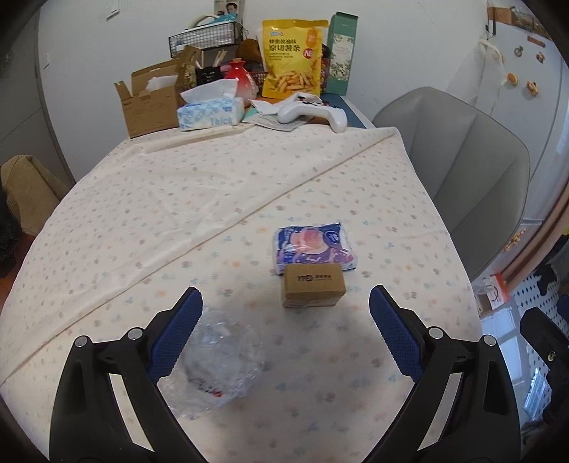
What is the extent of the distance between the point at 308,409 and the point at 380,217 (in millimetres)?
220

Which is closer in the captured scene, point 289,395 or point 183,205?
point 289,395

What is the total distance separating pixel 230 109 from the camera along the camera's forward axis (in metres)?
0.389

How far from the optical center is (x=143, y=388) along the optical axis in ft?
0.129

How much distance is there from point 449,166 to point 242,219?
1.730 feet

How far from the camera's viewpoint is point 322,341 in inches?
6.10

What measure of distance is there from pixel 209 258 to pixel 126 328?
11.2cm

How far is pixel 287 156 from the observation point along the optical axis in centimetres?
31.6

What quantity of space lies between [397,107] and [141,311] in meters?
0.669

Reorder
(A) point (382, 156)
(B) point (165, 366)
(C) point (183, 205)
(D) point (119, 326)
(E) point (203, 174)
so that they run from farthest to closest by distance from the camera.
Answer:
(A) point (382, 156) → (E) point (203, 174) → (C) point (183, 205) → (D) point (119, 326) → (B) point (165, 366)

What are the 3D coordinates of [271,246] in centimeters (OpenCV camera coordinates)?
(-1.3, 1.9, 21.7)

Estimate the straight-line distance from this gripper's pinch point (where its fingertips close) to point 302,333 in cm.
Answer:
5.9

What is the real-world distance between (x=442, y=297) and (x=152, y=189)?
0.394 meters

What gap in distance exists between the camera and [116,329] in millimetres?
144

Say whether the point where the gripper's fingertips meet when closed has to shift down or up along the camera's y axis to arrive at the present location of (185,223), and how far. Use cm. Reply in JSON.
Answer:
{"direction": "up", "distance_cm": 4.0}

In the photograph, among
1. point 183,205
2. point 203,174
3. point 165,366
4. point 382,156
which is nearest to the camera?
point 165,366

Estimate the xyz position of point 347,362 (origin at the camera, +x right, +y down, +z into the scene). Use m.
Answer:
(0.049, 0.104, 0.142)

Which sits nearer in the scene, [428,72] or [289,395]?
[289,395]

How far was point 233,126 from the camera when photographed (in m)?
0.397

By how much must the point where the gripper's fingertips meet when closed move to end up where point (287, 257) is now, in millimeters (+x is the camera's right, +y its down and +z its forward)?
(3, -10, 54)

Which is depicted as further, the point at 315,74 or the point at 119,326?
the point at 315,74

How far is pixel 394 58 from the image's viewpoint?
616 millimetres

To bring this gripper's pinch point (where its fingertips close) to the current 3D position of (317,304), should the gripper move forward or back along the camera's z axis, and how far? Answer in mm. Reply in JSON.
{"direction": "forward", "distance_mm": 38}

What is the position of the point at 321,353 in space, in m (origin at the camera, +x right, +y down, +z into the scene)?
(0.029, 0.097, 0.148)

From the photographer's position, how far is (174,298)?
0.174 m

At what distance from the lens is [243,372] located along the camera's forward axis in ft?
0.401

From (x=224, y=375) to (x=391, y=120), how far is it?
0.619 m
